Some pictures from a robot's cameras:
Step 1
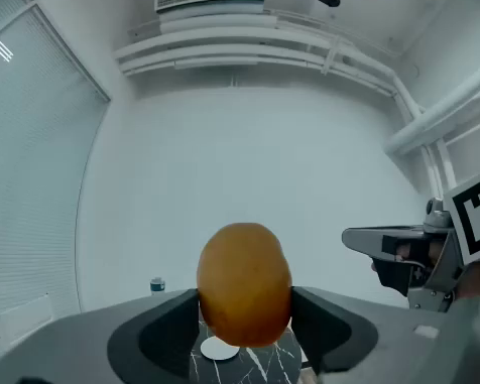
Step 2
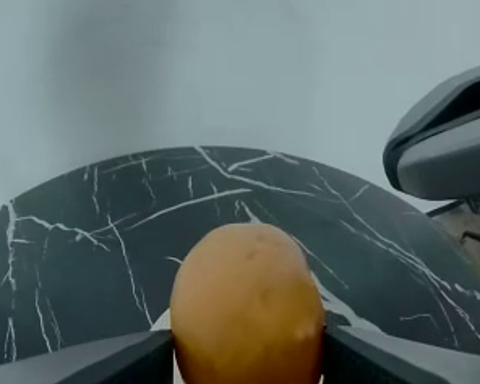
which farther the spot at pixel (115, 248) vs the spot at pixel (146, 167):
spot at pixel (146, 167)
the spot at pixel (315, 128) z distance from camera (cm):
60.0
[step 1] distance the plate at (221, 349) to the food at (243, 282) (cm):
67.6
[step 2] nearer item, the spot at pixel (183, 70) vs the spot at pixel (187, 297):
spot at pixel (187, 297)
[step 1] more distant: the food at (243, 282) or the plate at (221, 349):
plate
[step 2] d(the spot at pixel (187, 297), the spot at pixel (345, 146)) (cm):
65.7
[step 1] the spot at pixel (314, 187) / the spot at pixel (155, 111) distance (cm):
170.9
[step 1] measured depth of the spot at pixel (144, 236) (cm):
104.1
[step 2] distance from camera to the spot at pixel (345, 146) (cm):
64.8
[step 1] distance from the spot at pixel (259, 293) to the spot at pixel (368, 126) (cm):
197.9
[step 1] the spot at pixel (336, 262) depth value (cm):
94.0
